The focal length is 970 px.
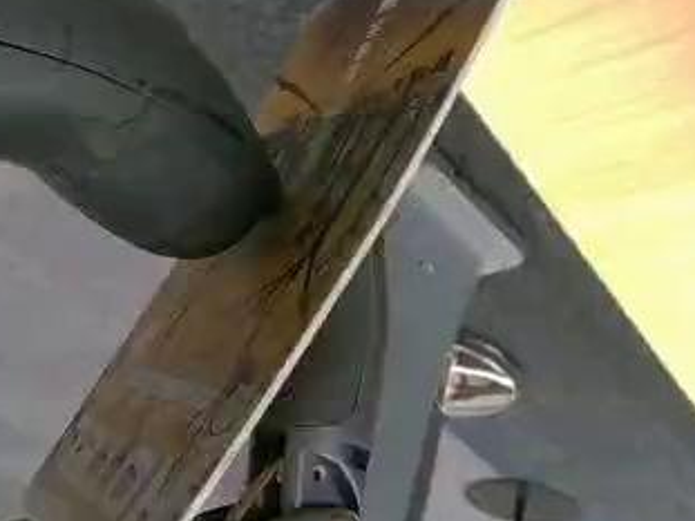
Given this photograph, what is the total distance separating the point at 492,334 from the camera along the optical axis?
5.894 ft

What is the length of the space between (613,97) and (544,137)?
24mm

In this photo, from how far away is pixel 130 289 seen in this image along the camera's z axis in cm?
194.0

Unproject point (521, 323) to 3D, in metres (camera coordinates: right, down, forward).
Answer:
(0.302, 0.114, 1.746)

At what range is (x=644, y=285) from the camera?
337mm

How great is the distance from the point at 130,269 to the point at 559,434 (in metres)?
0.962

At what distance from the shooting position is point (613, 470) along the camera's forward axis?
2157 mm

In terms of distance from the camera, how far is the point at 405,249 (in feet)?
4.728

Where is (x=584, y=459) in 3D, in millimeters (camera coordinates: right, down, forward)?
(511, 438, 2149)

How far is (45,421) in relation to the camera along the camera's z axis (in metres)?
2.687

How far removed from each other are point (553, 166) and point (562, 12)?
0.058 m

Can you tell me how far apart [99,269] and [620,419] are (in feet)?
3.526

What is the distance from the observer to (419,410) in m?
1.381

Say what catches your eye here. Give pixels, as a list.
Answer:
- card (280, 262)

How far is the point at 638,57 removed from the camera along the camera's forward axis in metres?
0.260
